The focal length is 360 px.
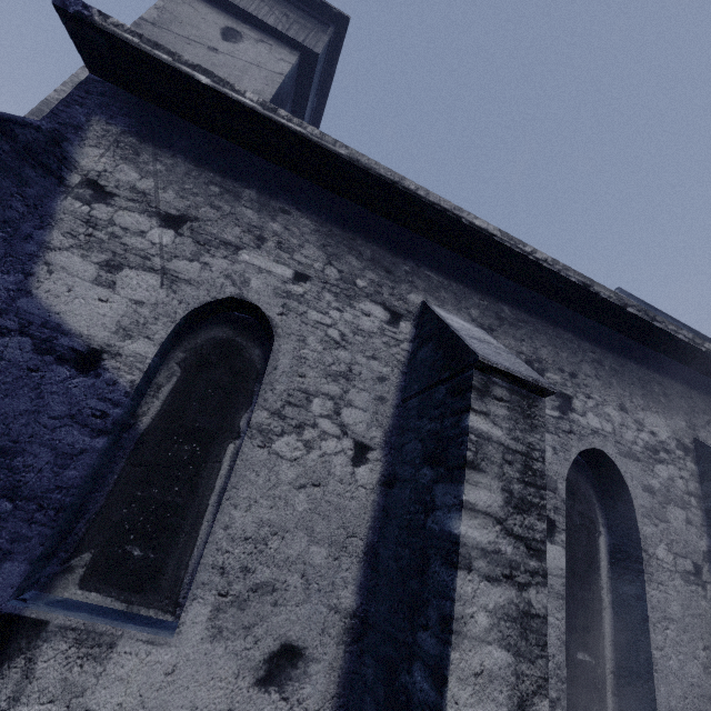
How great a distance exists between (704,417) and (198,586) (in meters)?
6.70

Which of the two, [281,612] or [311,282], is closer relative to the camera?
[281,612]

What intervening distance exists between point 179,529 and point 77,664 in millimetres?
905

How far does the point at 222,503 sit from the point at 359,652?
1517 mm

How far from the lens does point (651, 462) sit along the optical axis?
445cm

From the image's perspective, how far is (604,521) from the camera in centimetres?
437

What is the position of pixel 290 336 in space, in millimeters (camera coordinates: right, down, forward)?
(-630, -188, 3445)

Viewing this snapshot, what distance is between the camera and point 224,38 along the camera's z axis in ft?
26.8

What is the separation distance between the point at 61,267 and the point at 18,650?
2.69 meters

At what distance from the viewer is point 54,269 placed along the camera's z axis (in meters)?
2.96

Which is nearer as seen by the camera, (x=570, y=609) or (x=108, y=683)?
(x=108, y=683)

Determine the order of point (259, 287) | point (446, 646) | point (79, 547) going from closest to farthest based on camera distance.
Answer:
1. point (446, 646)
2. point (79, 547)
3. point (259, 287)

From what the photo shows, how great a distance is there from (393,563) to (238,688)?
1321mm

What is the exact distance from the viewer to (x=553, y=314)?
4.80 m

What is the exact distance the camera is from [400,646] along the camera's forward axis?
2227mm

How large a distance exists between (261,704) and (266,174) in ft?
15.5

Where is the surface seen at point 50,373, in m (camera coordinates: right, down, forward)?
(-2.31, 0.14, 2.70)

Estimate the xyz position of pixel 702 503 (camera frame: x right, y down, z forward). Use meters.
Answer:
(4.39, 1.87, 4.49)

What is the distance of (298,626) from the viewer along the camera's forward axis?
2662 mm

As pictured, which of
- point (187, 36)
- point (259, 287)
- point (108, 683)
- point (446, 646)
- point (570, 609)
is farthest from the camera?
point (187, 36)

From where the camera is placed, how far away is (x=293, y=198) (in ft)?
13.2

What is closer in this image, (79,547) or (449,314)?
(79,547)

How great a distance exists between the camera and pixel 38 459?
8.20 ft
